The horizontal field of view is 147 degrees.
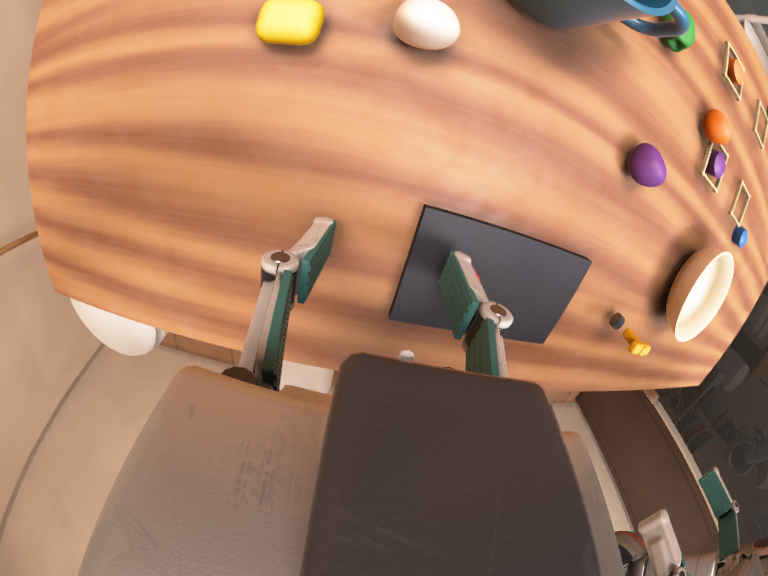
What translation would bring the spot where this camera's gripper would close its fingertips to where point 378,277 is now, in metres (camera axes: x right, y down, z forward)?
(-0.007, 0.006, 0.042)

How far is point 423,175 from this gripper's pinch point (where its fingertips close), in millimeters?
60

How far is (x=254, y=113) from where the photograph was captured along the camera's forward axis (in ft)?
0.488

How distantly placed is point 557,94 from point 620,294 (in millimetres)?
202

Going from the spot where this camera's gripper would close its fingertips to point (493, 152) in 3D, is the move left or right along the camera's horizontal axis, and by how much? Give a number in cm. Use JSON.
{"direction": "right", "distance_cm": 6.7}

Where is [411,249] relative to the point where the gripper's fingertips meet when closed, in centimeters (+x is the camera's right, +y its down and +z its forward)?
(1.5, -1.2, 2.5)

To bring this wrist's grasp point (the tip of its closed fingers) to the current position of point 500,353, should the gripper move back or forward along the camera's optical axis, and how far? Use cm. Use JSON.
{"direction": "back", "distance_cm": 6.5}

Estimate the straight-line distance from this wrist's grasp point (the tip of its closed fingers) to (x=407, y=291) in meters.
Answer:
0.045

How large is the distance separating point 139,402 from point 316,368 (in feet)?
3.159

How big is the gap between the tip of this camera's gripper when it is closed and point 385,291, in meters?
0.052

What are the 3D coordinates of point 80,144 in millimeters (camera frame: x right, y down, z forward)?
(-252, -119, 133)

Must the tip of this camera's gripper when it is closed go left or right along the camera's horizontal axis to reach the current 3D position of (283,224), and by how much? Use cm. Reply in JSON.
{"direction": "left", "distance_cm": 7.1}

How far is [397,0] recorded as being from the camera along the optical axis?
4.52 inches

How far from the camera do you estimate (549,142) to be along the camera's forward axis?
0.162 metres

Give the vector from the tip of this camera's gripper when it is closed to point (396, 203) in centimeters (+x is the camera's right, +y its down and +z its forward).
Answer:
(0.5, -4.0, 1.3)

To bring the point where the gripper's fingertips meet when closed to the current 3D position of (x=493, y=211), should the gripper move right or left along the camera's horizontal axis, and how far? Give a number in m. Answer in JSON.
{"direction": "right", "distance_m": 0.071}

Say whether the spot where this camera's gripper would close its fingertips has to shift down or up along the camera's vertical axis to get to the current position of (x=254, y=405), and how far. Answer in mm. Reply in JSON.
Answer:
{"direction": "down", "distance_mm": 35}

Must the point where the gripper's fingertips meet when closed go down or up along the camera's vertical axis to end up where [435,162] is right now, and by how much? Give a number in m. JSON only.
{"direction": "up", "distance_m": 0.064}

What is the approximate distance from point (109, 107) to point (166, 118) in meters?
0.064

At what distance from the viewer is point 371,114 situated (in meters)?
0.155
